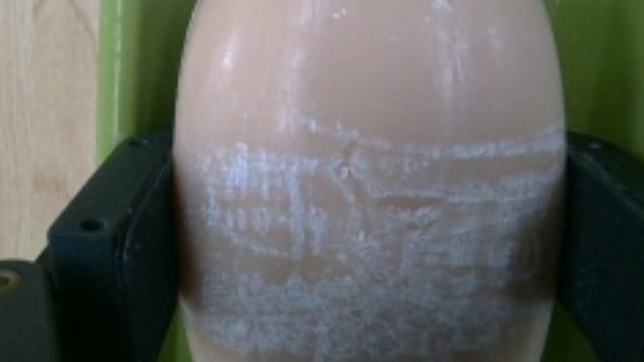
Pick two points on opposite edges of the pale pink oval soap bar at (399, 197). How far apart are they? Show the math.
True span: about 4.8 cm
Edges: (176, 197), (560, 197)
Span in pixels = 560 - 176 = 384 px
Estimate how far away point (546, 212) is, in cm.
7.3
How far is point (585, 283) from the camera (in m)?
0.08
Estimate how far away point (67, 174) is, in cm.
13.4
